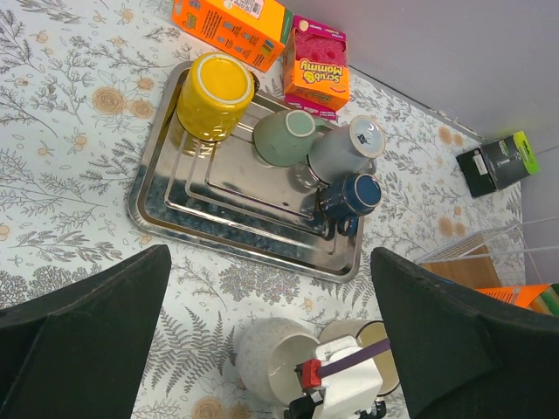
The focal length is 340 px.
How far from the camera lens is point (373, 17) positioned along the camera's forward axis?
1.836ft

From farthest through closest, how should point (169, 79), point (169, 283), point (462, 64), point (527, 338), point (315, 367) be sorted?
1. point (462, 64)
2. point (169, 79)
3. point (169, 283)
4. point (315, 367)
5. point (527, 338)

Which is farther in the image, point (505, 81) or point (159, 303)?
point (505, 81)

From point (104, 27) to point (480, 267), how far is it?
75.0cm

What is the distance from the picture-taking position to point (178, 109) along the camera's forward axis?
46.7 centimetres

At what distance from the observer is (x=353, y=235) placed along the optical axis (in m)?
0.555

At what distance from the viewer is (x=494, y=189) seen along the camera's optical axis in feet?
2.216

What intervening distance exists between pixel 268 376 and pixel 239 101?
0.317m

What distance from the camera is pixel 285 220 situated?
20.12 inches

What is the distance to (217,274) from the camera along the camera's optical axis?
451 millimetres

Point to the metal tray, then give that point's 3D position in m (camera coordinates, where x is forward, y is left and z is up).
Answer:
(166, 222), at (0.433, 0.134, -0.012)

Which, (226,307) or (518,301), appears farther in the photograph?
(518,301)

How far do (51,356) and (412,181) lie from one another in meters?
0.660

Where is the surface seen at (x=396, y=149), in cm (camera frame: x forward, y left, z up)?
(64.8, -23.6, 12.0)

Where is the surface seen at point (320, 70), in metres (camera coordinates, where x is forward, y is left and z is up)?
(0.555, -0.079, 0.232)

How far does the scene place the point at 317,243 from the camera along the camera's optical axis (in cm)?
52.5

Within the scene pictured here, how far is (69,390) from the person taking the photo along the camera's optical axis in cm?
7.8

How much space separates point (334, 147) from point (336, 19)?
0.796 ft
